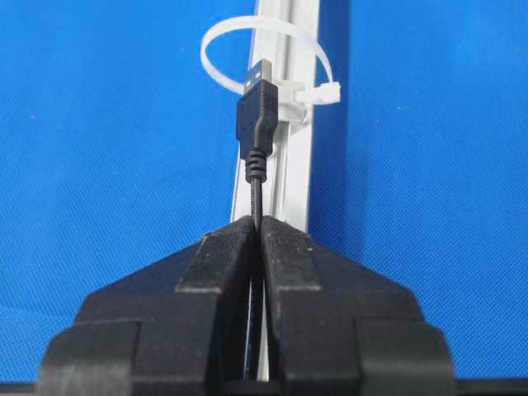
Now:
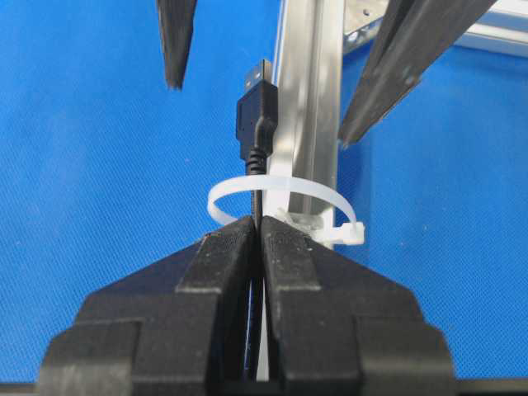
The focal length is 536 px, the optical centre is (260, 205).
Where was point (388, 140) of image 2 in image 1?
[366, 34]
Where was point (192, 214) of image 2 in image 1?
[190, 94]
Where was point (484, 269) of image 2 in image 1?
[451, 142]
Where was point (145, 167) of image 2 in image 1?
[146, 55]
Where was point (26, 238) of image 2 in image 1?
[43, 112]
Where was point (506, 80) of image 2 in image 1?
out of view
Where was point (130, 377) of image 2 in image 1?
on the gripper
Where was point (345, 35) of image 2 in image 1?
out of view
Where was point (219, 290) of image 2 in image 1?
on the gripper
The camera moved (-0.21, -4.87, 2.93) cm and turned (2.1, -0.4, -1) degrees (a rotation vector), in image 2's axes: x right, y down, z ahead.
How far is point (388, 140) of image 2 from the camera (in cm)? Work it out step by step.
In image 1: (366, 34)
Lens distortion: small
With the camera's turn undone = (366, 34) rotated by (-2.1, 0.4, 1) degrees = (371, 57)
Shift in y = 57 - 140 = -83 px
Pixels from centre = 57 - 205 = -148 px
Depth = (focal length * move down - pixels from centre * move ahead) / shift = (536 * (-4.87) - (-148) * 2.93) / (-83) = (-2610.32 - (-433.64)) / (-83) = -2176.68 / (-83) = 26.2 cm
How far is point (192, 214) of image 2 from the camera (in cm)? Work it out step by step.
In image 1: (190, 94)
Lens distortion: small
With the camera's turn undone = (190, 94) rotated by (-2.1, 0.4, 1) degrees = (196, 113)
Shift in y = 113 - 214 = -101 px
Pixels from centre = 113 - 205 = -92 px
Depth = (focal length * move down - pixels from centre * move ahead) / shift = (536 * (-4.87) - (-92) * 2.93) / (-101) = (-2610.32 - (-269.56)) / (-101) = -2340.76 / (-101) = 23.2 cm
